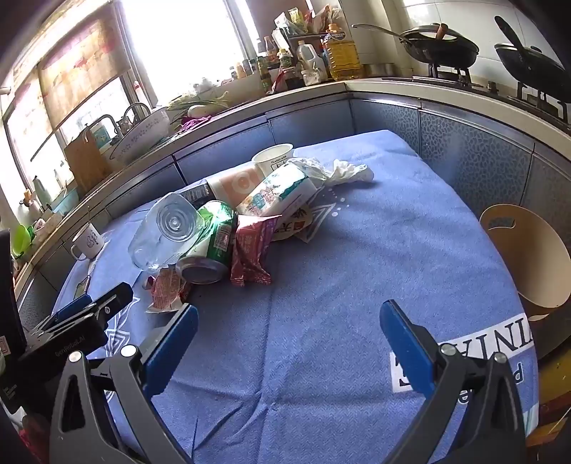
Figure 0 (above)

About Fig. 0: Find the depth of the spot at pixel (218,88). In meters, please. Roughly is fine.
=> 0.96 m.
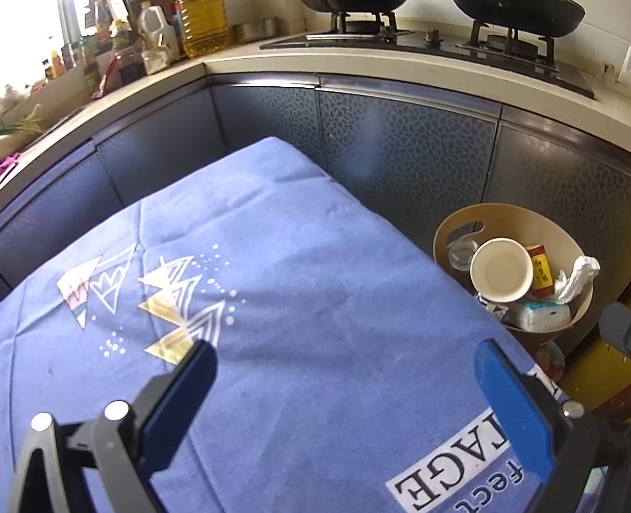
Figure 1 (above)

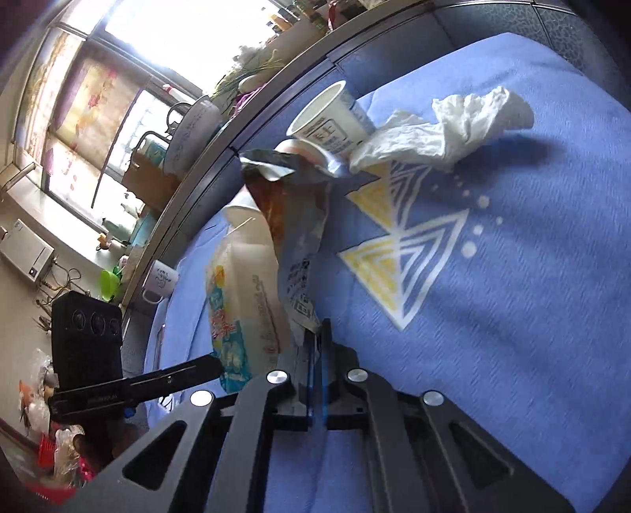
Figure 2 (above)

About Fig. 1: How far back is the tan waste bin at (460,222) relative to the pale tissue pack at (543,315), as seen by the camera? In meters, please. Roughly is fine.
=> 0.12 m.
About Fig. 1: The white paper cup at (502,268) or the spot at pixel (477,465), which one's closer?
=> The spot at pixel (477,465).
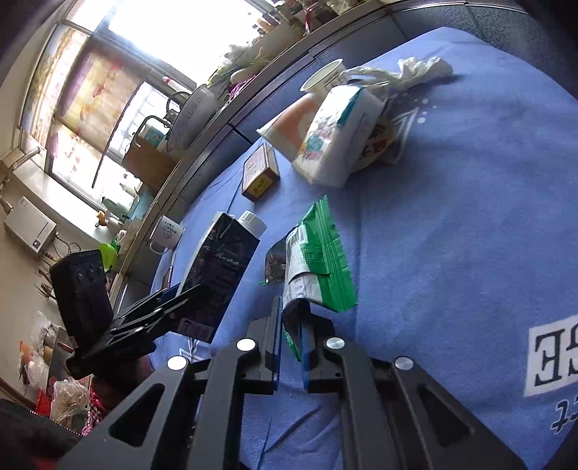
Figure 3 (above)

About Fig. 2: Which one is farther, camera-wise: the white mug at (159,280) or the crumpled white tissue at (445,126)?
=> The white mug.
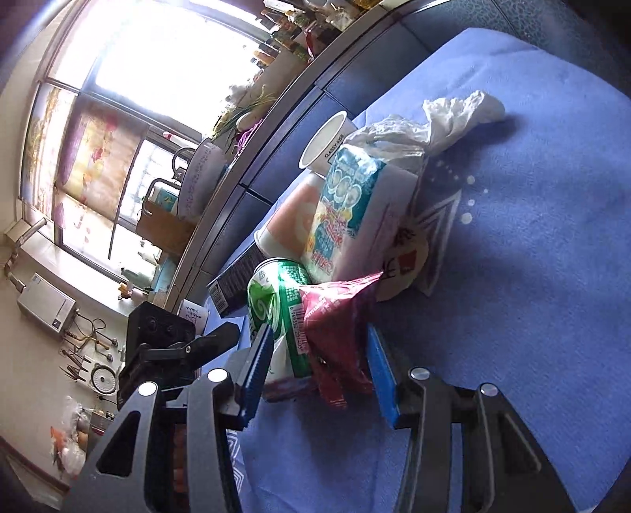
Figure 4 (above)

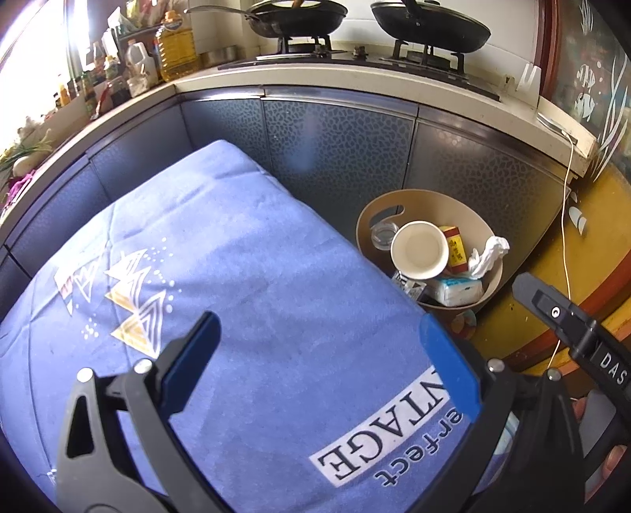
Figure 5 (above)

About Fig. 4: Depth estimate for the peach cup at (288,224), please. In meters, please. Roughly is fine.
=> 0.22 m.
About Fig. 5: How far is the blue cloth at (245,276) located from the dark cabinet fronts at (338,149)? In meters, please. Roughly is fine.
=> 0.42 m.
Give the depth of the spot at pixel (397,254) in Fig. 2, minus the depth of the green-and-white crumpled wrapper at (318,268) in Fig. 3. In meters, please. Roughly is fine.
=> 0.04 m.
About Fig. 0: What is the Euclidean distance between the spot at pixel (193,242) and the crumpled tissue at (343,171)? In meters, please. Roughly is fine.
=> 0.21 m.
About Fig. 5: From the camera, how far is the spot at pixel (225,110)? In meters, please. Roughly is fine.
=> 0.58 m.
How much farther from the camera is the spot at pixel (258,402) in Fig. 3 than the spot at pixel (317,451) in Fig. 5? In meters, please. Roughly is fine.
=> 0.03 m.
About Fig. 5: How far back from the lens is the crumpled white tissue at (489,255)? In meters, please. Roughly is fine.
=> 0.26 m.
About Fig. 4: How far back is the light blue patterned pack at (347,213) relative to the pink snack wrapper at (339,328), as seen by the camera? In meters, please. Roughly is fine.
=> 0.04 m.
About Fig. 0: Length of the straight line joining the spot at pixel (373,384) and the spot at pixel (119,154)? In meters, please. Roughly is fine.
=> 1.02 m.
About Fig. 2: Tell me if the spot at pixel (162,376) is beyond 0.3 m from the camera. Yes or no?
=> No.
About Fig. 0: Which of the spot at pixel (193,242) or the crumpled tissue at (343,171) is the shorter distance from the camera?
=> The spot at pixel (193,242).
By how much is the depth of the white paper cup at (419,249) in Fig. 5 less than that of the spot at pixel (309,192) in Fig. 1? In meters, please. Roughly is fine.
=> 0.07 m.
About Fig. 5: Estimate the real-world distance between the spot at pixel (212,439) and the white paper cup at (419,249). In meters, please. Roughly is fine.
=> 0.30 m.
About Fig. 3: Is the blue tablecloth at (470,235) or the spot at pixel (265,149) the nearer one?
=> The blue tablecloth at (470,235).
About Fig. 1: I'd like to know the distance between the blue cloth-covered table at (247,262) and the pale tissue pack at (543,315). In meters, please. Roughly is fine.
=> 0.32 m.
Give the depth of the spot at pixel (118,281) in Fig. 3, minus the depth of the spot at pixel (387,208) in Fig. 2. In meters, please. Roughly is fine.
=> 0.88 m.
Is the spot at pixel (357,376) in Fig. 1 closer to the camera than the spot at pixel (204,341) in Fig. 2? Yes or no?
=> Yes.
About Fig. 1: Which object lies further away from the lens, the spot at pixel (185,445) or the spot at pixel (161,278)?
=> The spot at pixel (161,278).
